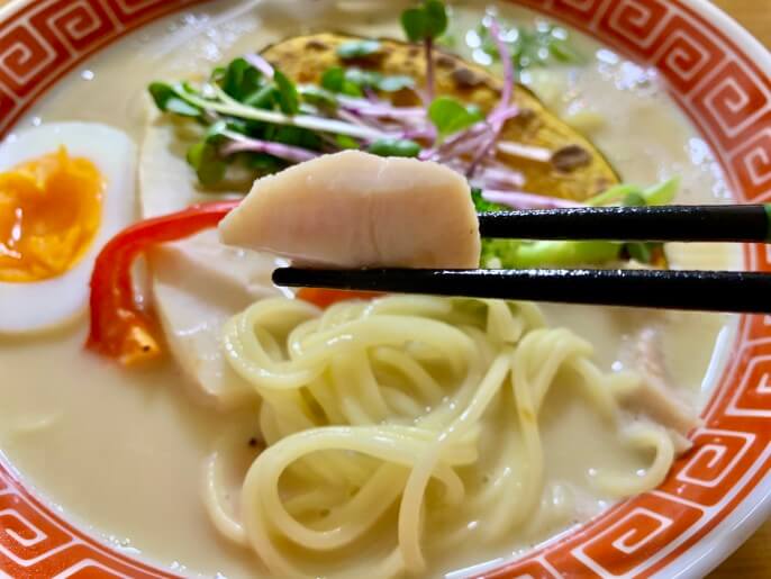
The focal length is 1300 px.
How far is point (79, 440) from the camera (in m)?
0.29
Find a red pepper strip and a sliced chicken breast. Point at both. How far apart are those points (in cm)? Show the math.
Red pepper strip: at (118, 286), depth ≈ 30.7 cm
Sliced chicken breast: at (196, 271), depth ≈ 31.0 cm
Gap in the image plane ≈ 1.8 cm
Depth gap = 31.0 − 30.7 = 0.3 cm
Straight-line distance = √(gap in the image plane² + depth gap²) = √(1.8² + 0.3²) = 1.8 cm
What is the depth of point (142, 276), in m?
0.32
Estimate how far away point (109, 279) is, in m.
0.30
